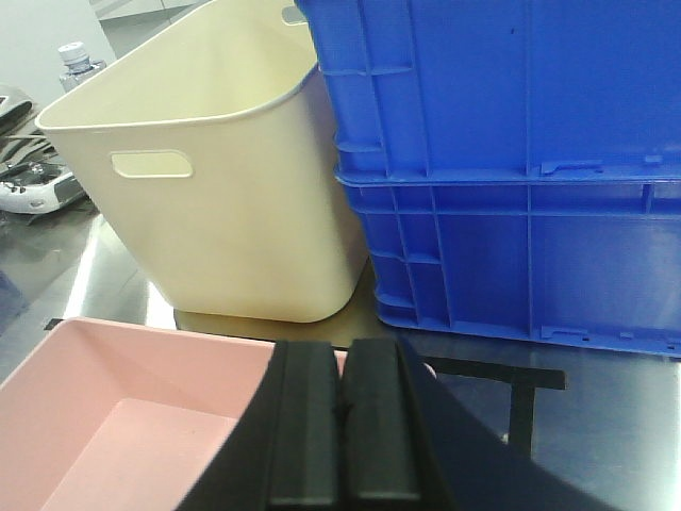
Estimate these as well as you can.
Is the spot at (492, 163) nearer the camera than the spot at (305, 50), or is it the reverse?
spot at (492, 163)
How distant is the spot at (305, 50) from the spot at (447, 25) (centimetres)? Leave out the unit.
42.1
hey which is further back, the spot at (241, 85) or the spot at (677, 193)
spot at (241, 85)
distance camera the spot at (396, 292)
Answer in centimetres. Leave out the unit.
47.2
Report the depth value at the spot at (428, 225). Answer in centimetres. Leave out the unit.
40.4
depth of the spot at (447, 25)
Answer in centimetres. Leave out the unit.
30.4
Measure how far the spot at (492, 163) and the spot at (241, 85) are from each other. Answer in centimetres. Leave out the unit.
45.6
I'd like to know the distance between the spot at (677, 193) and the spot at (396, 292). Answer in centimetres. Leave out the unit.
22.7
